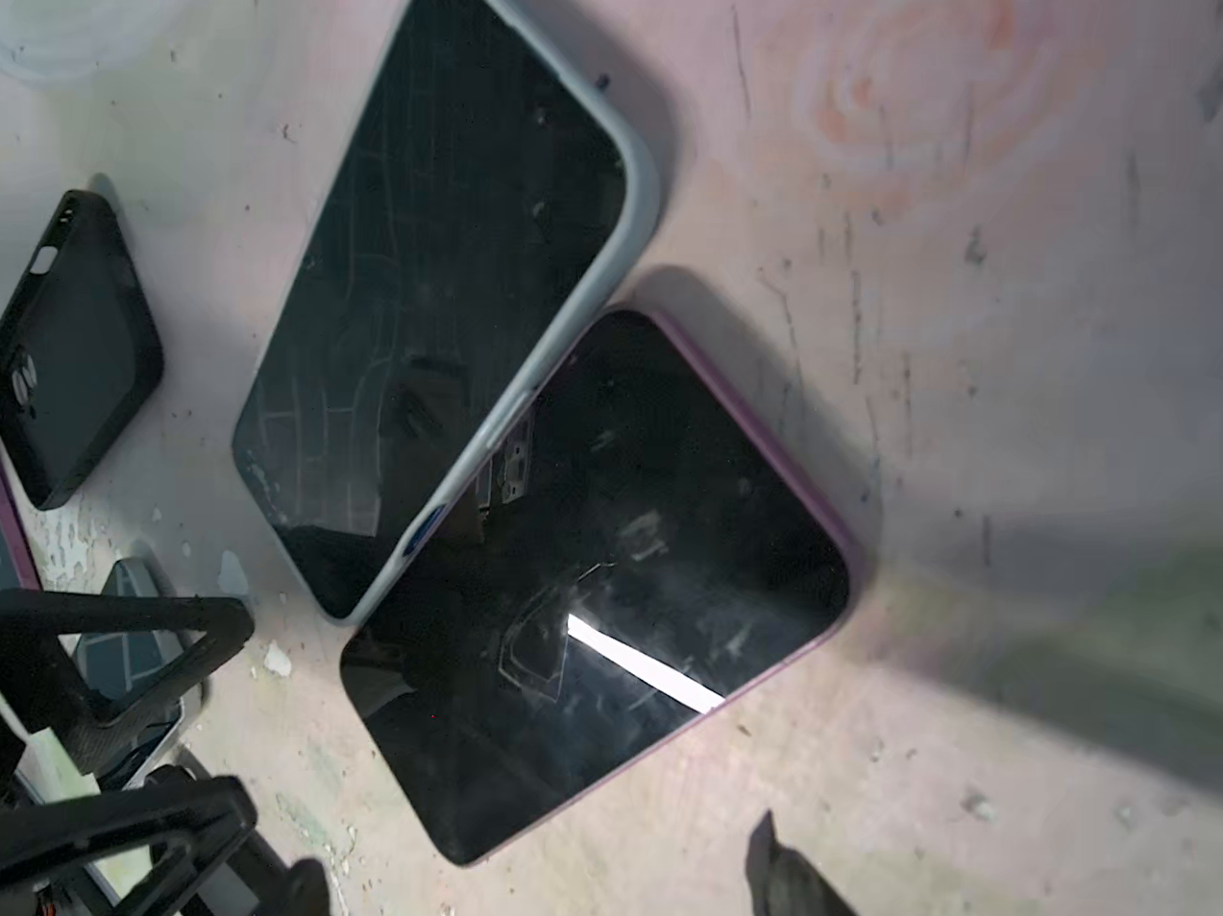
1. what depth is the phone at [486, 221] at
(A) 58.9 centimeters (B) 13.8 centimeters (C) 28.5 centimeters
B
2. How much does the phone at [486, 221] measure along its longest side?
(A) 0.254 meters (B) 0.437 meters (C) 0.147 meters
C
